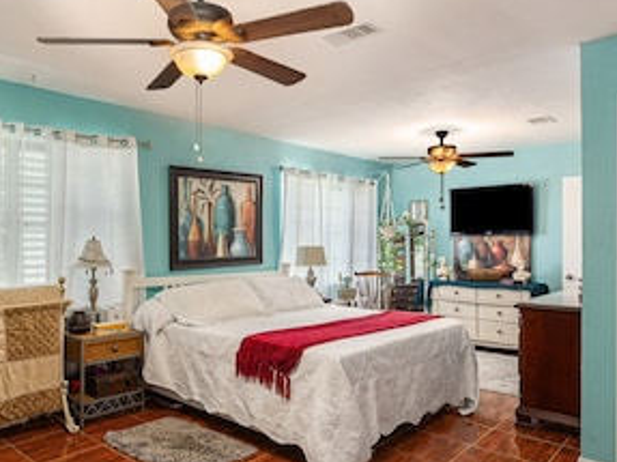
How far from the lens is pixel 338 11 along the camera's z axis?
1.95m

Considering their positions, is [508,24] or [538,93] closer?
[508,24]

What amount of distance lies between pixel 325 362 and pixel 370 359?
13.4 inches

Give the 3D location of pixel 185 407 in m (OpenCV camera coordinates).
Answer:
(-0.98, 1.37, 3.96)

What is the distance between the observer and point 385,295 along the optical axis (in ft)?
22.9

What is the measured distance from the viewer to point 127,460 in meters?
2.99

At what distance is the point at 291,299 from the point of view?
4.89 metres

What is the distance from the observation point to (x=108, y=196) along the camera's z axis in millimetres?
4115

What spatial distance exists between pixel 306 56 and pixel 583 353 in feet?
7.78

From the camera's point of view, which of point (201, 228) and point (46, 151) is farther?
point (201, 228)

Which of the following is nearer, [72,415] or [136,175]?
[72,415]

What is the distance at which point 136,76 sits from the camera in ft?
11.6

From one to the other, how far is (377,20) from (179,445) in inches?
108

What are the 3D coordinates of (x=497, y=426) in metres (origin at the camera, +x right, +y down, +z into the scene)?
(1.27, 1.37, 3.89)

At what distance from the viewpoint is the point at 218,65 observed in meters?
2.26

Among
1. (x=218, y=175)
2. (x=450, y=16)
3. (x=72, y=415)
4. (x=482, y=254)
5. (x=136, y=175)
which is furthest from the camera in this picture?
(x=482, y=254)

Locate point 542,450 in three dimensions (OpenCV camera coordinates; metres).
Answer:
(1.40, 1.36, 3.48)

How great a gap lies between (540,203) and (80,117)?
17.8 feet

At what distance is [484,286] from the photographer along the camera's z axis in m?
6.65

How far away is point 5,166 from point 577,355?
4124 millimetres

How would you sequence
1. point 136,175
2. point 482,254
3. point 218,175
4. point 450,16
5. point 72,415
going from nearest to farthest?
point 450,16 → point 72,415 → point 136,175 → point 218,175 → point 482,254

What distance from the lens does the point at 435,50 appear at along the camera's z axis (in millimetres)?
3314

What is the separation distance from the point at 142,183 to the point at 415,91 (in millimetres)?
2363
